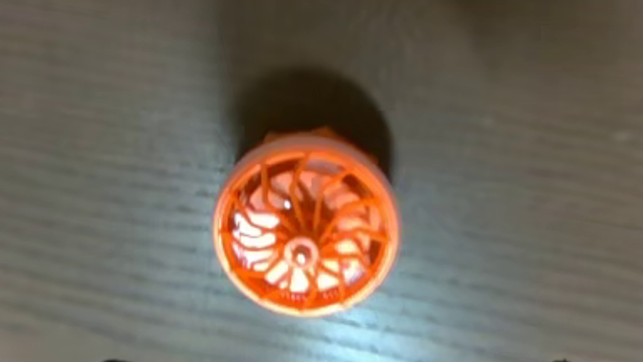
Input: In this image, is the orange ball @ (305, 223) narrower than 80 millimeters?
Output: Yes
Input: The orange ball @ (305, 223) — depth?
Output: 143 millimeters
